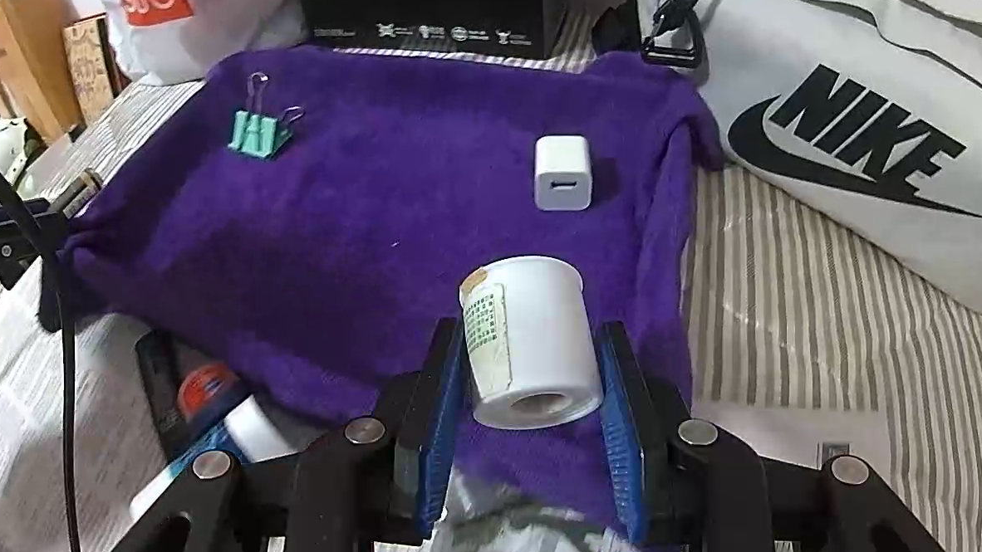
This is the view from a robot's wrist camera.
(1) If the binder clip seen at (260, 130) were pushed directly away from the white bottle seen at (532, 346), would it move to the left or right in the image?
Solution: Left.
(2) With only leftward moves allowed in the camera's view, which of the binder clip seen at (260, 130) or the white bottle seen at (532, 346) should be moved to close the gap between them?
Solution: The white bottle.
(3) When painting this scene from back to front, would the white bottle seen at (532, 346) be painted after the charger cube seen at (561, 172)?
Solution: Yes.
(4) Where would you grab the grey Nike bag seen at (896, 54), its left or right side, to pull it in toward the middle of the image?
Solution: Left.
